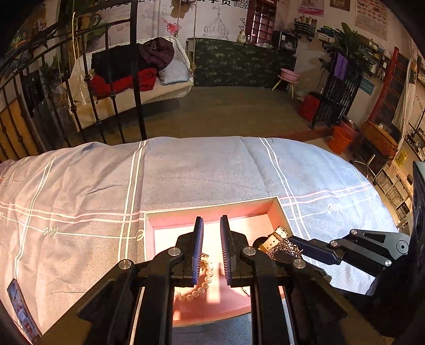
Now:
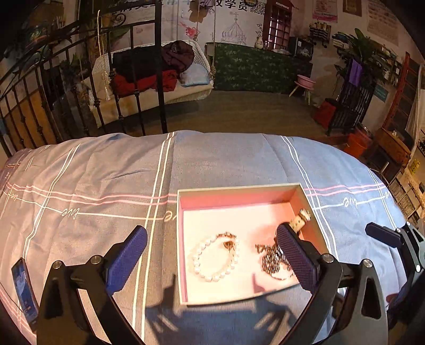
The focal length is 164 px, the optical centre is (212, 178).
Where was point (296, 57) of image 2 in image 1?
[280, 51]
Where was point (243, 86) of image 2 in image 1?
[225, 82]
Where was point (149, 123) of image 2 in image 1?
[130, 122]
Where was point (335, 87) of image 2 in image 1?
[319, 81]
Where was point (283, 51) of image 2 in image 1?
[266, 45]
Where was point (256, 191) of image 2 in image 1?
[228, 208]
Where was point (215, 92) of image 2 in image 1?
[196, 88]
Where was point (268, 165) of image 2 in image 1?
[244, 172]
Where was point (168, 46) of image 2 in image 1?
[148, 44]
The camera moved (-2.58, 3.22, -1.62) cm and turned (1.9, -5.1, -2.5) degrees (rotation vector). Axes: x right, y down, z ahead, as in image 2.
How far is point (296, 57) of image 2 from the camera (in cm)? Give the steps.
In image 1: (280, 51)
Lens distortion: too large to triangulate
Depth: about 195.2 cm
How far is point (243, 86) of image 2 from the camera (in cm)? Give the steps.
In image 1: (225, 82)
Lens distortion: too large to triangulate
Depth: about 215.6 cm
